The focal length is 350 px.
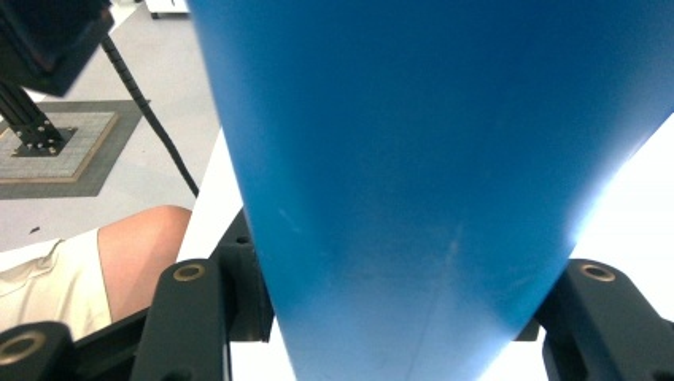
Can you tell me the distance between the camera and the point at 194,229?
12.09 inches

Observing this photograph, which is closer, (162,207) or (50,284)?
(50,284)

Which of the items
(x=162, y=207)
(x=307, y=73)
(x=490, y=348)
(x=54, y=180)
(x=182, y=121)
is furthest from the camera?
(x=182, y=121)

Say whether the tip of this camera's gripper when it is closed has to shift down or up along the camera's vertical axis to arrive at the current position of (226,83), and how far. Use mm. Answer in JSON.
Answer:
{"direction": "up", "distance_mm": 19}

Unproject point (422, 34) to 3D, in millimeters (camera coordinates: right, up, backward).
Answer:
(8, 14, -32)

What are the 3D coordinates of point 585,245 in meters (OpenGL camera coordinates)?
(0.217, -0.048, -0.299)

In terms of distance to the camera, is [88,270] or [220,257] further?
[88,270]

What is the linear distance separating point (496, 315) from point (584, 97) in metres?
0.044

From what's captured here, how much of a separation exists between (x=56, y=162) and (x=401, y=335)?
807 millimetres

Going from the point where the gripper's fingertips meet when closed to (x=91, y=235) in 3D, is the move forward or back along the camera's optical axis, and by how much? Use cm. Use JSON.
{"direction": "forward", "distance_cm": 19.3}

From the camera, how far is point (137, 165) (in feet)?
2.307

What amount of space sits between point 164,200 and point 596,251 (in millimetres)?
650

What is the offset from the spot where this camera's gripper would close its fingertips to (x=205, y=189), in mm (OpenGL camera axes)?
(-137, 7, -228)

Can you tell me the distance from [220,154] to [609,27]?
14.82 inches

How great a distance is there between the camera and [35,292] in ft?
0.881

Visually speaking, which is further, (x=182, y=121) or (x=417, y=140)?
(x=182, y=121)

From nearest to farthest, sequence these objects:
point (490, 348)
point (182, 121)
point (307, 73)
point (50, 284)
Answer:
point (307, 73) < point (490, 348) < point (50, 284) < point (182, 121)

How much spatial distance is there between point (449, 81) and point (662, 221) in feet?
1.339

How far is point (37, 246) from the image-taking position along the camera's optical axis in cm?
29.1

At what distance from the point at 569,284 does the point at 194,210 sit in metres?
0.310

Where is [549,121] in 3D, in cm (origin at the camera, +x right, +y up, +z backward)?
(2.2, 0.7, -3.6)

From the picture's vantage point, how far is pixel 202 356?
5.0 centimetres

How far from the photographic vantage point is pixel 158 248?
312 mm

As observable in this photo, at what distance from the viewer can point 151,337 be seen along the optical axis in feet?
0.174

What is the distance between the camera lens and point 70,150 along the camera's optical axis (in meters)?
0.679

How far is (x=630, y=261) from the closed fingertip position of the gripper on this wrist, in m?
0.302

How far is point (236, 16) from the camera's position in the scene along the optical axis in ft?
0.114
